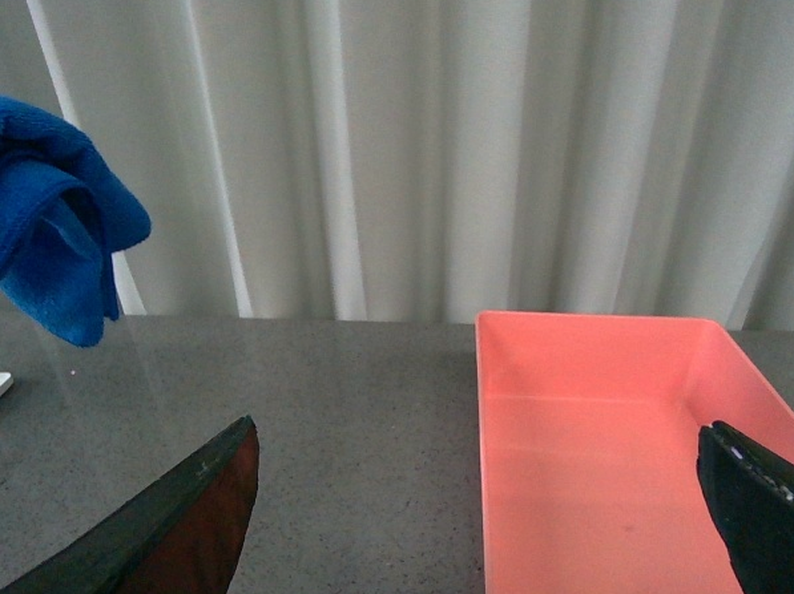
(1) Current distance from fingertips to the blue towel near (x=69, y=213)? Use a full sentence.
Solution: The blue towel near (x=69, y=213) is located 26.2 cm from the end effector's fingertips.
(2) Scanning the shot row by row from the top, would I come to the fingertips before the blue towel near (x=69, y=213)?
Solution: No.
